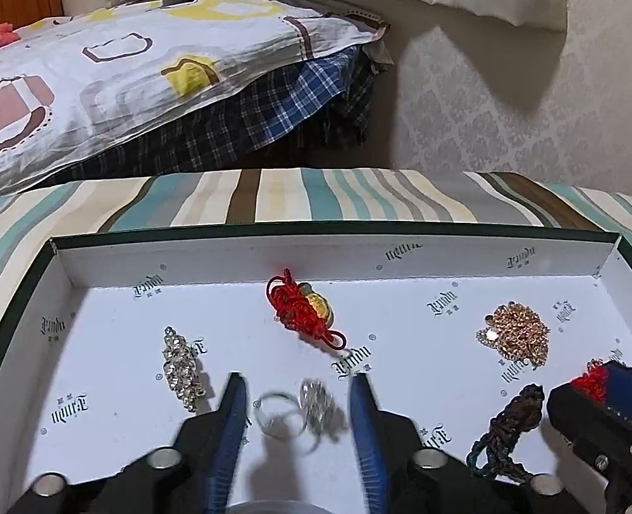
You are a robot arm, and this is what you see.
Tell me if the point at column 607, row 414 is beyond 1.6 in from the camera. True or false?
true
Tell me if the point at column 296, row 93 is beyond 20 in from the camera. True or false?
true
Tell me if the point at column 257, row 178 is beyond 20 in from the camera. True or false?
false
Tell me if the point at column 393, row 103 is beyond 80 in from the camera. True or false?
false
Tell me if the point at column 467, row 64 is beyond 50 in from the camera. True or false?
false
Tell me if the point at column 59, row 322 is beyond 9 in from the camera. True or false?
false
